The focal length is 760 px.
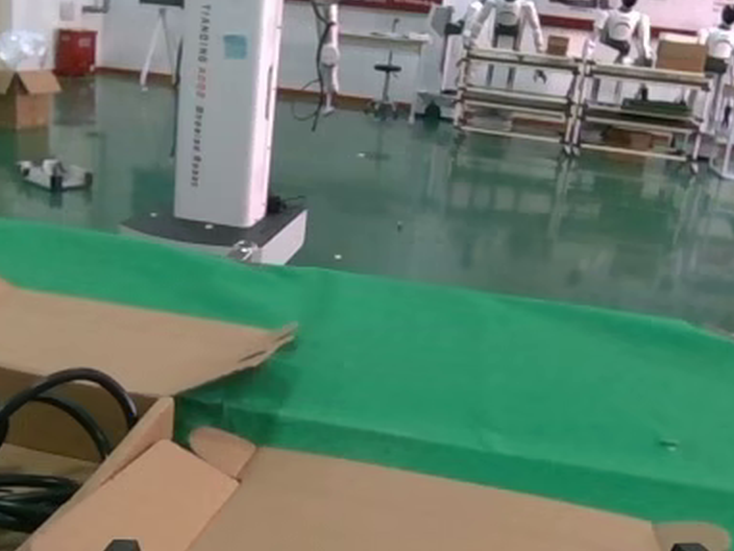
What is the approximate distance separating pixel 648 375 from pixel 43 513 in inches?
19.19

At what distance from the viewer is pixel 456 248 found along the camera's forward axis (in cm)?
359.8

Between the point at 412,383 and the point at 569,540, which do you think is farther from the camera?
the point at 412,383

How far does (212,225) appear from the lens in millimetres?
2646

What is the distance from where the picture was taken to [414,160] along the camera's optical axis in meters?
5.257

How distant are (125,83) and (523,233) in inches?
172.63

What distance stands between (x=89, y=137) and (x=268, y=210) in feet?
8.206

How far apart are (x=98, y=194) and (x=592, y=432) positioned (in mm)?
3619

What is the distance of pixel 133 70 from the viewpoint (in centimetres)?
681.2

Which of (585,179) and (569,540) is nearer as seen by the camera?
(569,540)

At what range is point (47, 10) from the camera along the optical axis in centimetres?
631.1

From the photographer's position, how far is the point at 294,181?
174.35 inches

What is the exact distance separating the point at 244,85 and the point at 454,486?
2246 millimetres

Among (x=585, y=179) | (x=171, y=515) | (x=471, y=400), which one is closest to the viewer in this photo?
(x=171, y=515)

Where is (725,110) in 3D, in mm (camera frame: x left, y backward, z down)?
(-2741, -5758, -1267)

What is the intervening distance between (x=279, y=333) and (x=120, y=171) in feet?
12.793

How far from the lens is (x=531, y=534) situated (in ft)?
1.398

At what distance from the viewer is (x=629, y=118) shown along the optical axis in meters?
5.874

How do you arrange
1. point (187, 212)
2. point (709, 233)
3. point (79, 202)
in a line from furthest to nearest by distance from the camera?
point (709, 233)
point (79, 202)
point (187, 212)

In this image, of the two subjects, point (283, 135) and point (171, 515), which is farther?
point (283, 135)

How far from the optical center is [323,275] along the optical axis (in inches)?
30.88

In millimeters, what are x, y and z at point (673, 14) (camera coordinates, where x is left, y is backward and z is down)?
(-2521, -6152, -2153)

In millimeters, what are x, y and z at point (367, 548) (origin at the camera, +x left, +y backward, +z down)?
(0, -391, 140)
